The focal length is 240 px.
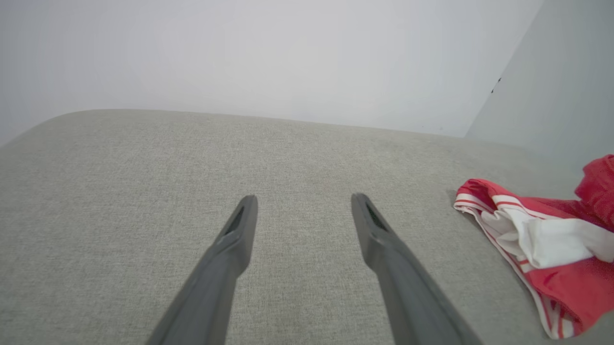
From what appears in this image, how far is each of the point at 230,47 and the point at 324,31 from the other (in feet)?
0.69

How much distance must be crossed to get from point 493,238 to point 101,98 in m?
0.75

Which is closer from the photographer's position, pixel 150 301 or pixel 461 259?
pixel 150 301

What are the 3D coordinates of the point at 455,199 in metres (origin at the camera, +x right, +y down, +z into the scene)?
(0.198, 0.044, 0.307)

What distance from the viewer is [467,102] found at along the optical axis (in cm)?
70.9

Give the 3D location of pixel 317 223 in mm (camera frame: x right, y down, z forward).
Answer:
(12, 58, 240)

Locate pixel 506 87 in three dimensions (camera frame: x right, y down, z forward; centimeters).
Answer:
(61.1, -23.8, 69.1)

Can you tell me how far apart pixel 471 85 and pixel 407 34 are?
278 mm

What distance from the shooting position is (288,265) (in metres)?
0.20

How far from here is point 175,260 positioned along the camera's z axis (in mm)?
190

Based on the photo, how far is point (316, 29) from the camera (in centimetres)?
51.6

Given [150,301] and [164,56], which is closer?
[150,301]

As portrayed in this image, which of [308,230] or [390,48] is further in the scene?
[390,48]

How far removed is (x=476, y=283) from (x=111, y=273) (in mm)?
314

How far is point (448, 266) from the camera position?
225 mm

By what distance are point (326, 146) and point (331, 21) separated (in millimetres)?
320

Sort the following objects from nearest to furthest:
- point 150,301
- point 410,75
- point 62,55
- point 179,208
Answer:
point 150,301 < point 179,208 < point 62,55 < point 410,75

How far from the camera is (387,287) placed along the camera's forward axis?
2.73 inches

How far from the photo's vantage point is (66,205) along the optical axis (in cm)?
21.9

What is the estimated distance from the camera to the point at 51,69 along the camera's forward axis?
46.0 centimetres

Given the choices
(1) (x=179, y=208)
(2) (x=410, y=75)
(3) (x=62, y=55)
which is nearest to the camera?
(1) (x=179, y=208)

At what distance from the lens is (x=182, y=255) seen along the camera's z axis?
0.19 metres

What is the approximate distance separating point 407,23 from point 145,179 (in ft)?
2.01
